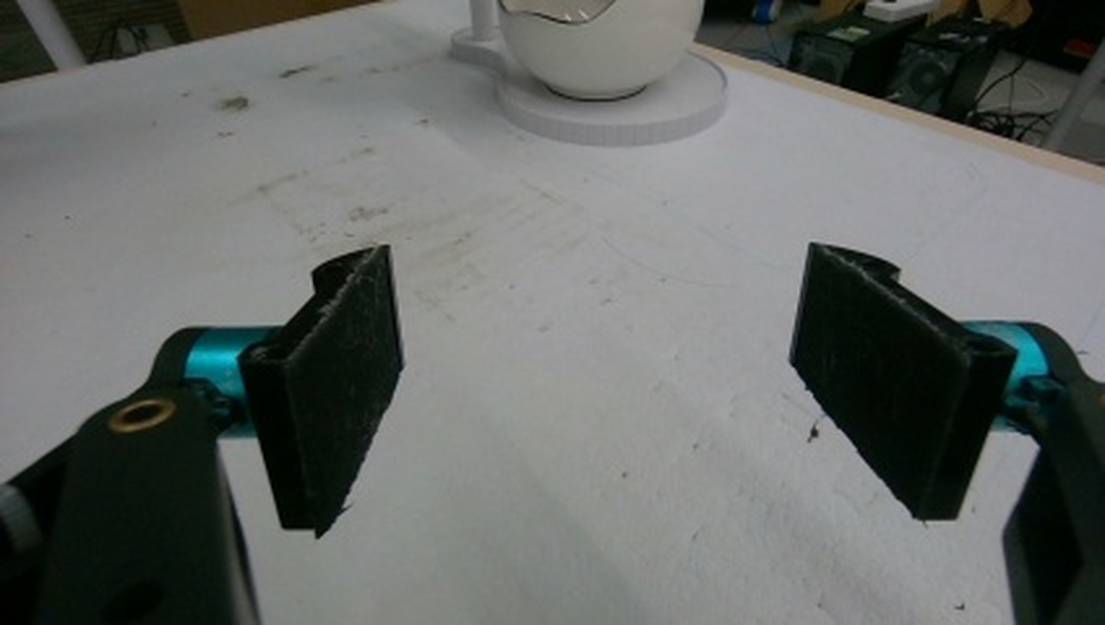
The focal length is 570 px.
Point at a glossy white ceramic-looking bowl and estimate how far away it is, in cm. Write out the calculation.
Position in the image: (595, 45)
Edges: (509, 49), (686, 49)
Apparent size = 686 - 509 = 177 px
Real size ≈ 11.4 cm
Distance = focal length × real size / apparent size = 570 × 11.4 / 177 = 36.7 cm
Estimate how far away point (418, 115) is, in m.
0.41
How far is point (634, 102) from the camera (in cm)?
37.9
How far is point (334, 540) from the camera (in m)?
0.17
